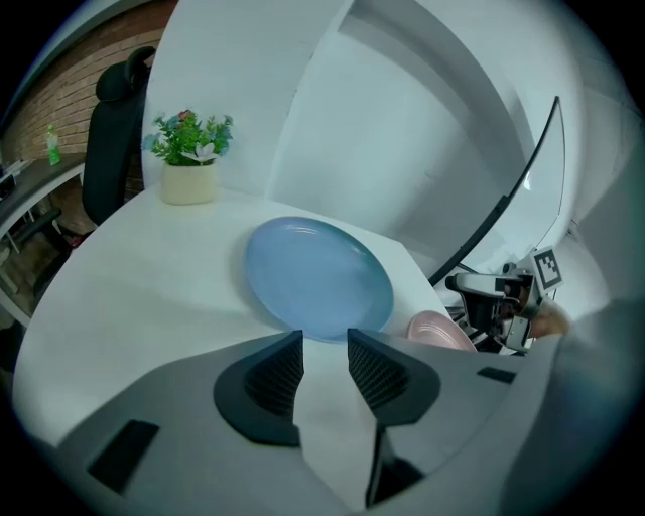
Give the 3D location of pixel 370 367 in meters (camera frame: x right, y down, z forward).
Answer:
(0.028, 0.068, 0.079)

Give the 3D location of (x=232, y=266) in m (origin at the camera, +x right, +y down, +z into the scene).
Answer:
(-0.133, 0.015, 0.199)

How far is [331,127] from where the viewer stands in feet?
1.382

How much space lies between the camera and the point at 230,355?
6.4 centimetres

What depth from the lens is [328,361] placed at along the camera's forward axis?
157 millimetres

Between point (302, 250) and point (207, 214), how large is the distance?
205 mm

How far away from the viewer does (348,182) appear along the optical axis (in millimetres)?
562

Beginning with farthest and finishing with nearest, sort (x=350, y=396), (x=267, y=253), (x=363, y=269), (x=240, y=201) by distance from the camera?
(x=240, y=201) → (x=363, y=269) → (x=267, y=253) → (x=350, y=396)

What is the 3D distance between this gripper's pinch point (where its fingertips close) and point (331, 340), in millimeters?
80

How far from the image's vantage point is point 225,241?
8.84 inches

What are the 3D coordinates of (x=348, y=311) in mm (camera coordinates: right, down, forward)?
(35, 84, 219)

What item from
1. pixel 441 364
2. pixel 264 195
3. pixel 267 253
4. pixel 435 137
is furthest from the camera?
pixel 435 137

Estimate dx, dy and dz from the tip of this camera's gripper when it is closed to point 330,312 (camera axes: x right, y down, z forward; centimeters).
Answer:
(-0.1, 2.7, 9.7)

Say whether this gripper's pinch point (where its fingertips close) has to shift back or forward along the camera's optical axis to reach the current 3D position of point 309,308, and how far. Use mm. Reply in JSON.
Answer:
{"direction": "forward", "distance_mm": 90}

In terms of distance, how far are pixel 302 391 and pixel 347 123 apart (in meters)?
0.663

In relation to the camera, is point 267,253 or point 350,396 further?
point 267,253

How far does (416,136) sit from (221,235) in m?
0.721

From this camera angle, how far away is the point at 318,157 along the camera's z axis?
48.7 cm

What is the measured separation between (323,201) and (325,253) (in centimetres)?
38.1

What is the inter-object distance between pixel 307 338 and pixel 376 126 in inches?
25.44

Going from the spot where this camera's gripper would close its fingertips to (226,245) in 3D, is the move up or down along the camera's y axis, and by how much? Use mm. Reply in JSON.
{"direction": "up", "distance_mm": 71}

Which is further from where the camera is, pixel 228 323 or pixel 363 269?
pixel 363 269

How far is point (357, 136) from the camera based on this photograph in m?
0.448

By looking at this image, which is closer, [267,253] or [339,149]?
[267,253]

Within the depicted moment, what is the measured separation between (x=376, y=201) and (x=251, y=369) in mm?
695

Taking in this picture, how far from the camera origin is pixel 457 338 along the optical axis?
232 millimetres

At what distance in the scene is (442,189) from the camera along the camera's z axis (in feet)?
1.988
